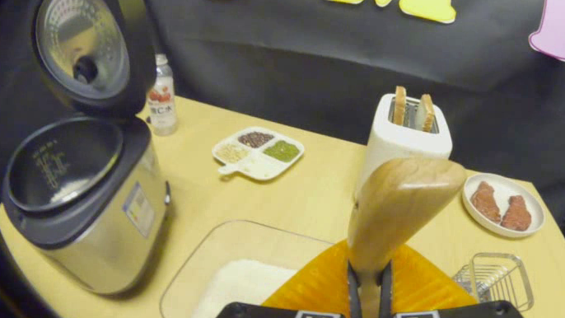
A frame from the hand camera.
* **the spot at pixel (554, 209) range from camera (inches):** 23.1
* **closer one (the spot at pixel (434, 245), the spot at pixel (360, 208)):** spot at pixel (360, 208)
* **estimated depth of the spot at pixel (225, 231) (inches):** 15.2
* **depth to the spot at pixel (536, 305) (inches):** 7.8
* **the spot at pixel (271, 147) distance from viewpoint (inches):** 22.5
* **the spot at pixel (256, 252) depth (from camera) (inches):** 14.1
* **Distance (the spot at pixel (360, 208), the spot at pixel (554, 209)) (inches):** 43.8
